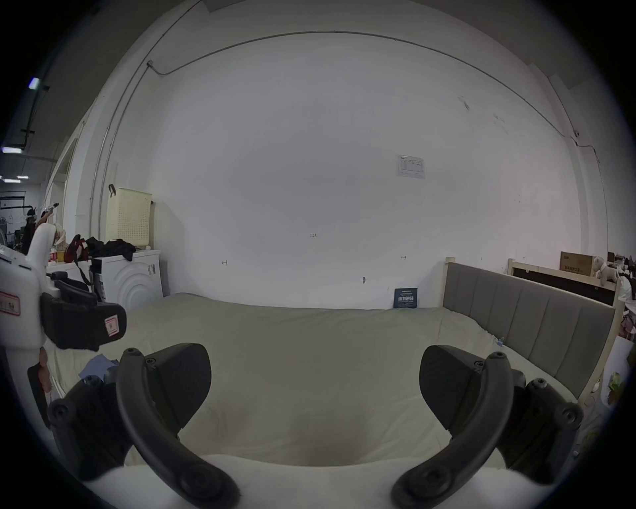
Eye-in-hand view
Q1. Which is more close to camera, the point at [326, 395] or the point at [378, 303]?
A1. Between the point at [326, 395] and the point at [378, 303], the one that comes first in depth is the point at [326, 395].

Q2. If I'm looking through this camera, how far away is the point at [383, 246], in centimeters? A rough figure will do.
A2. The distance from the camera to the point at [383, 246] is 119 cm.

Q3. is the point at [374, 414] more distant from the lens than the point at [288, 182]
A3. no

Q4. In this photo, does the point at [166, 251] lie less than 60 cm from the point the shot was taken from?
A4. no

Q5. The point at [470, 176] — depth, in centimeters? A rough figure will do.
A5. Measured from the camera, the point at [470, 176] is 108 cm away.

